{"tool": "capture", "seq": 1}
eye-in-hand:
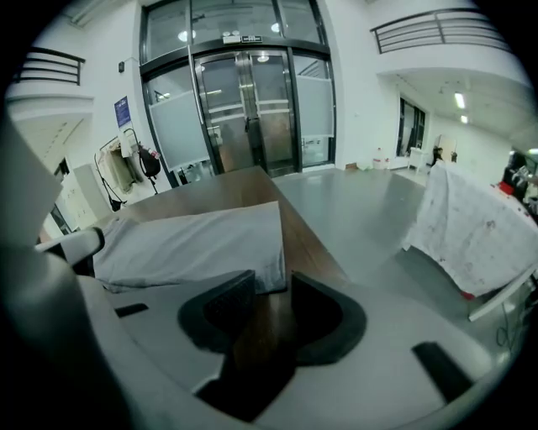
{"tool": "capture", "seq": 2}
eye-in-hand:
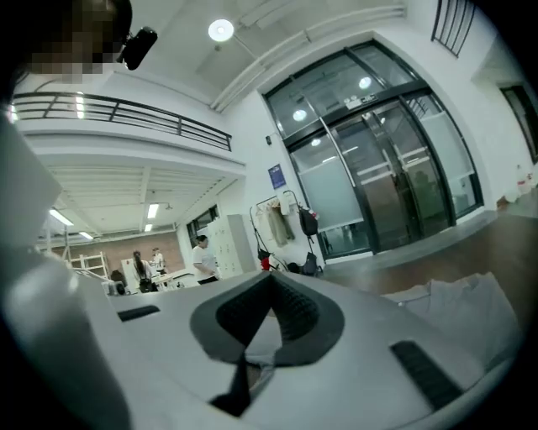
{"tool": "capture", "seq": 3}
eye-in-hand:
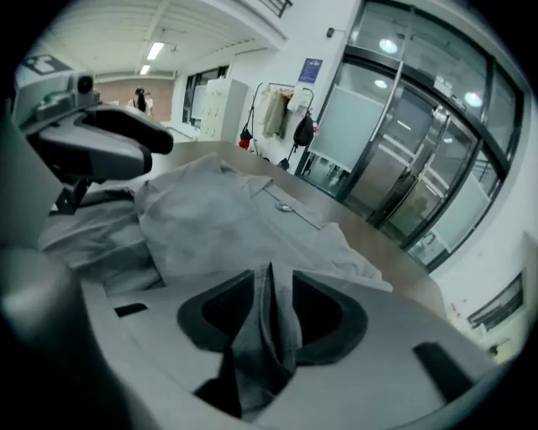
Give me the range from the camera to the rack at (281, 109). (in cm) 151
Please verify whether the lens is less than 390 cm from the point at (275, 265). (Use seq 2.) Yep.
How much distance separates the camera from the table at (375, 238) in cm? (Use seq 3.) 30
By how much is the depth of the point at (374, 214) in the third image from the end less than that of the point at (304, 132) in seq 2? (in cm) 99
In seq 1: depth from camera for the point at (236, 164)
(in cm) 222
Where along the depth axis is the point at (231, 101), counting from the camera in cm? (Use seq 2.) 282
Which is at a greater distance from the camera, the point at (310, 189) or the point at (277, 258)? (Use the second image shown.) point at (310, 189)
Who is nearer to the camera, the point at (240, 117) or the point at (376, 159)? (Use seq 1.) point at (240, 117)
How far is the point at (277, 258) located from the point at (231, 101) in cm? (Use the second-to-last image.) 415
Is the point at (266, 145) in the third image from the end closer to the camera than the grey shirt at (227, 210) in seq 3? Nope.
